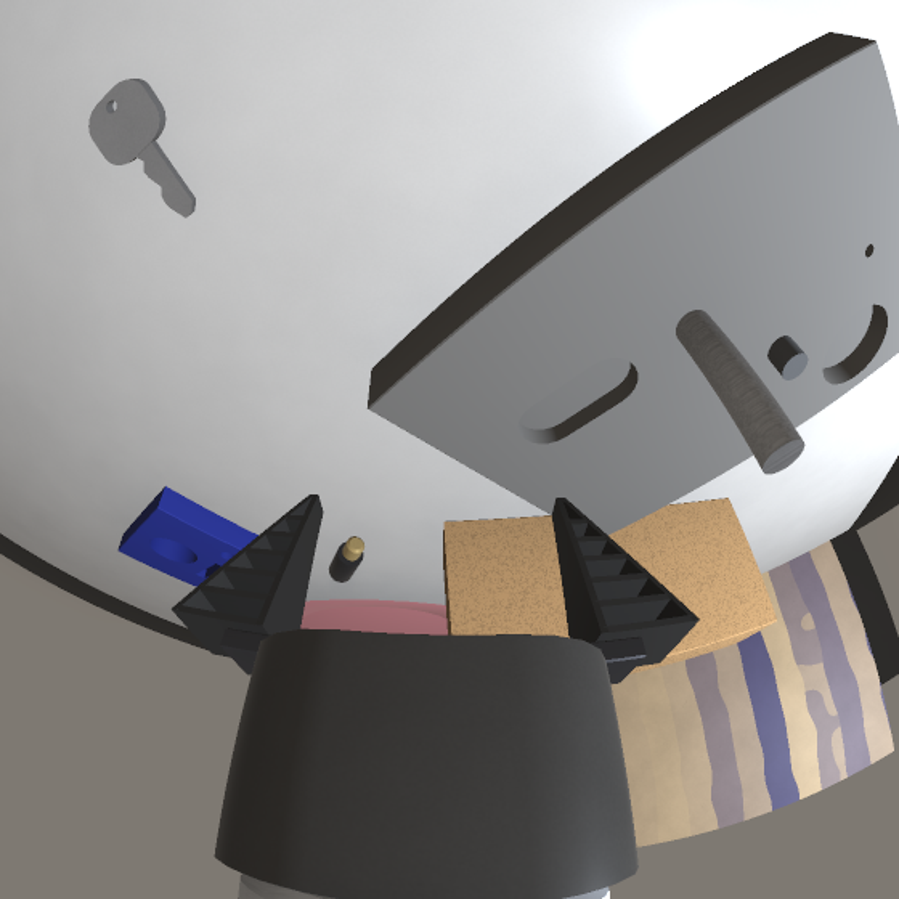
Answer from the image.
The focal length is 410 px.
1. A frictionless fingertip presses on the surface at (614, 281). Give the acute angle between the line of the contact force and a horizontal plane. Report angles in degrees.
90
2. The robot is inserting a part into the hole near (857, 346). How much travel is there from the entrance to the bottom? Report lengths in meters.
0.011
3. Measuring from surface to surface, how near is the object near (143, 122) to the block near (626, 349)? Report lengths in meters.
0.080
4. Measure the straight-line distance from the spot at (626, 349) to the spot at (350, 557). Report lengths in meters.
0.183
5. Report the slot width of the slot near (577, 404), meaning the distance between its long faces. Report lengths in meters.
0.022
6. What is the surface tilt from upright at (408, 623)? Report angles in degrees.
90
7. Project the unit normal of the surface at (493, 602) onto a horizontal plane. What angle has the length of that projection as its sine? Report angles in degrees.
90
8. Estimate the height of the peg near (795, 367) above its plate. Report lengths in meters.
0.010
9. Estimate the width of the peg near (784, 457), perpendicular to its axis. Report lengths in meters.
0.013
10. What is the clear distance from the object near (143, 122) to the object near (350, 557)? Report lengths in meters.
0.182
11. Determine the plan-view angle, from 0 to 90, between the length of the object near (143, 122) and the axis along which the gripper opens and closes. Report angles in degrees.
68
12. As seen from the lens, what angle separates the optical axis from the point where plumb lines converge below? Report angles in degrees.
50
